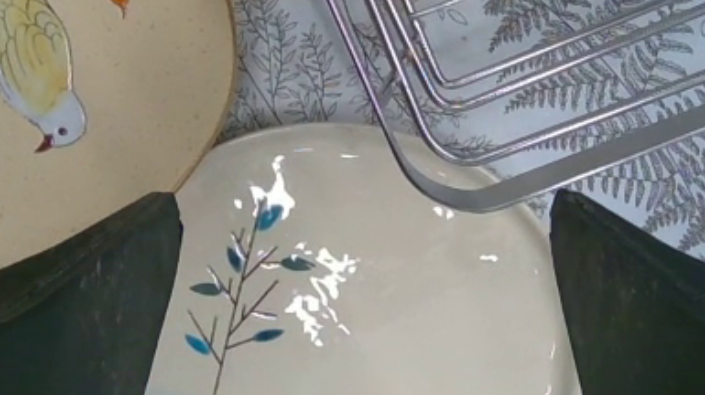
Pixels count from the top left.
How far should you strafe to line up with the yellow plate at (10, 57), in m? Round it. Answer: Left by 0.14 m
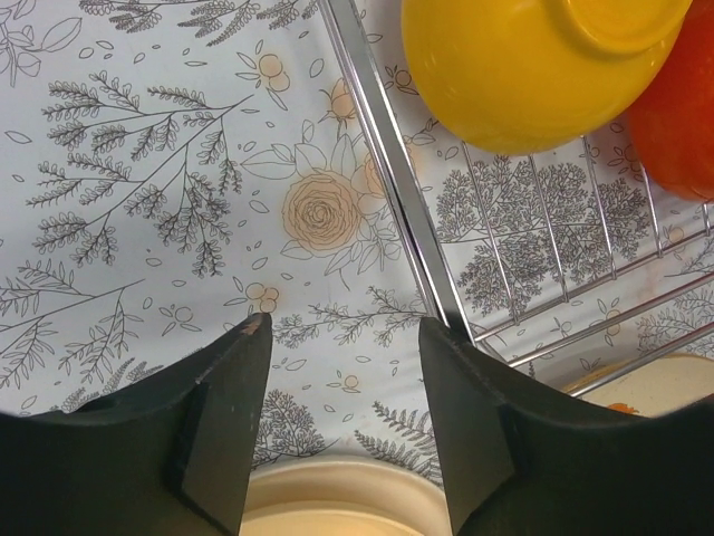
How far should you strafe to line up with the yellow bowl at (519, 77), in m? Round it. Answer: Right by 0.06 m
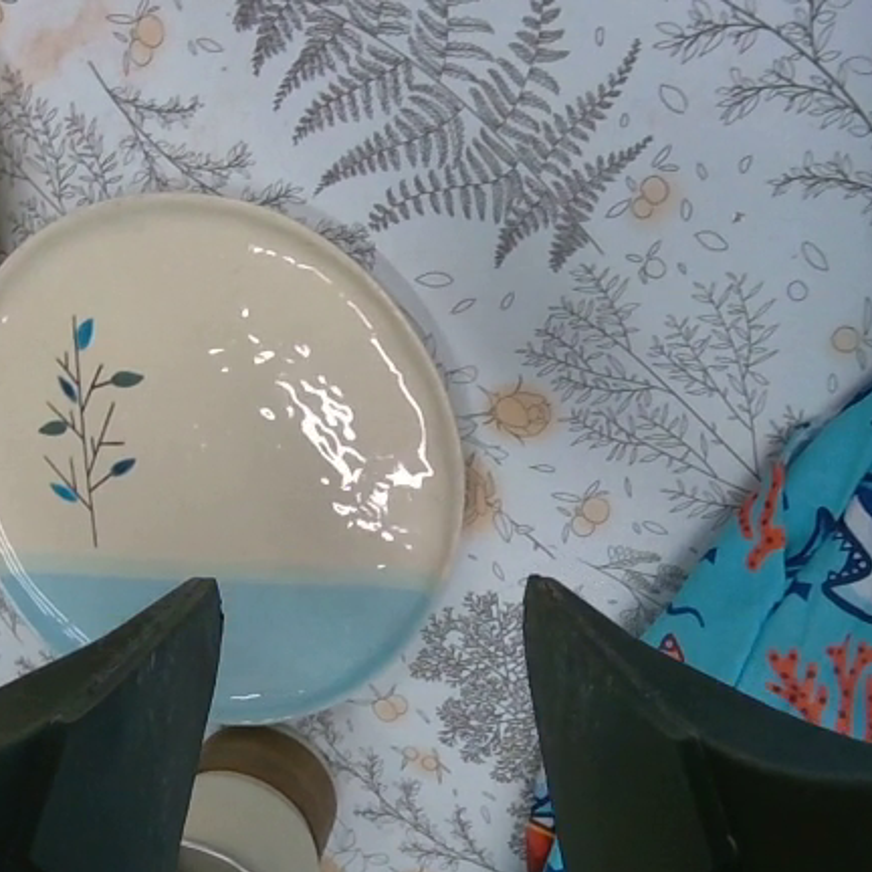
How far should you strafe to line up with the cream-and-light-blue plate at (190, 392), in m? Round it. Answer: Left by 0.07 m
